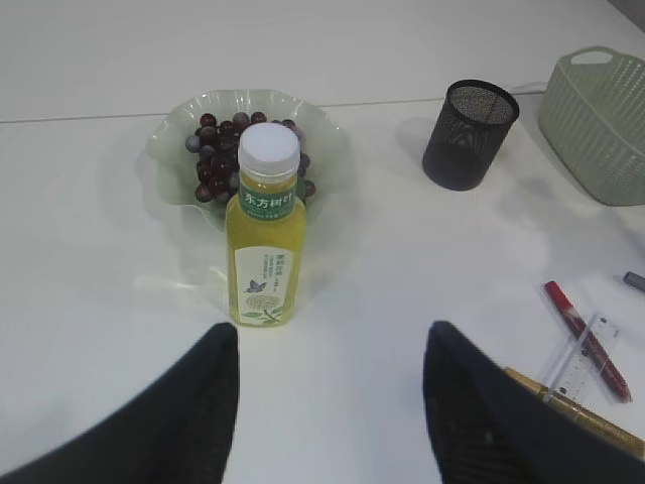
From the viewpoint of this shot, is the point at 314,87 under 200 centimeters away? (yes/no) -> yes
